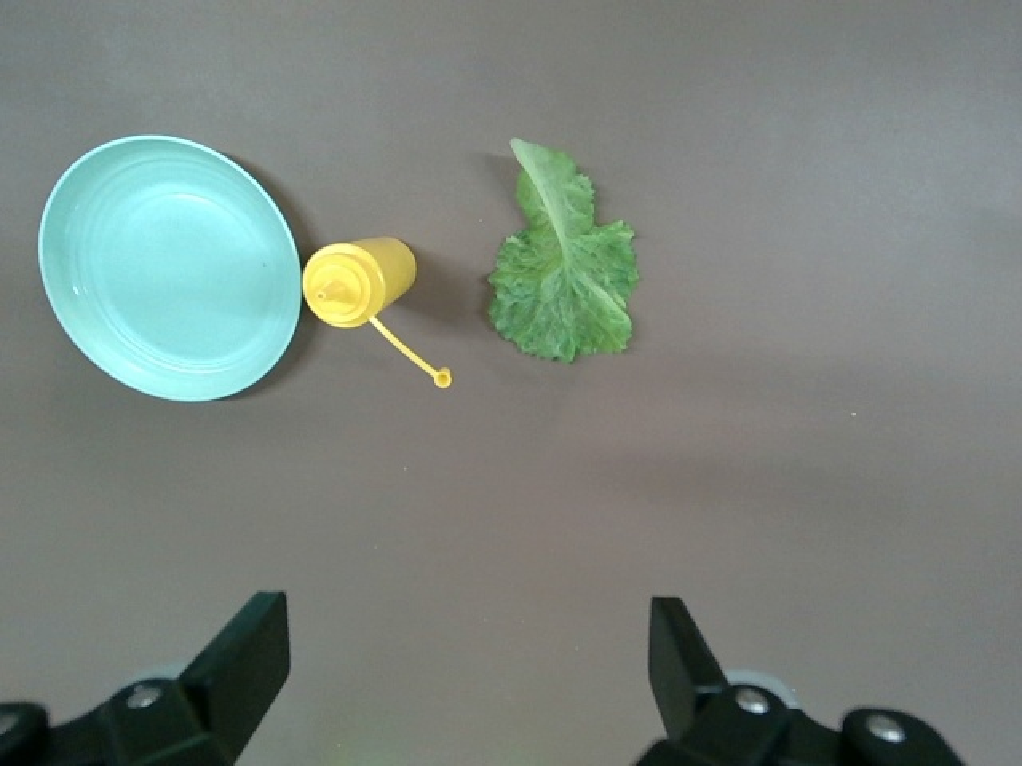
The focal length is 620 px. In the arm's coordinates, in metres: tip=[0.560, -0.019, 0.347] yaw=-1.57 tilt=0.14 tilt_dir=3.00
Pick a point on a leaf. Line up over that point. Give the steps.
Leaf: pixel (562, 280)
Spot straight below the gripper: (505, 351)
Offset right in the picture: about 0.044 m
Offset up in the picture: about 0.060 m
Picture right, in the arm's axes = (cos(yaw), sin(yaw)) = (cos(-1.57), sin(-1.57)) = (0.001, -1.000)
Picture up, in the arm's axes = (-sin(yaw), cos(yaw)) = (1.000, 0.001)
Move = offset right * picture right + offset up * picture up = 0.044 * (0.001, -1.000) + 0.060 * (1.000, 0.001) = (0.060, -0.044) m
Target = tip + move = (0.560, -0.019) + (0.060, -0.044) = (0.620, -0.063) m
Distance to move = sqrt(0.060^2 + (-0.044)^2) = 0.074 m
Already lined up (within 0.02 m)? 0.074 >= 0.02, so no
